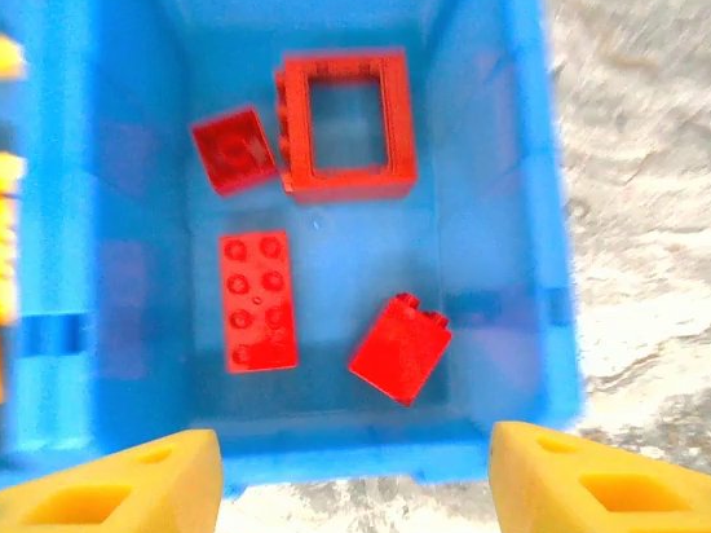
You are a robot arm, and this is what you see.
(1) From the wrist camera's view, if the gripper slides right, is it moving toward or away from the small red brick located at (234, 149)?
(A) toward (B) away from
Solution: B
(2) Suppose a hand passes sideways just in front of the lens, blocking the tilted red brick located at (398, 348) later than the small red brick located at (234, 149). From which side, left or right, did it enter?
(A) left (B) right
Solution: A
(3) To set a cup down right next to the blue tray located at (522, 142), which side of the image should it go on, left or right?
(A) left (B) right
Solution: B
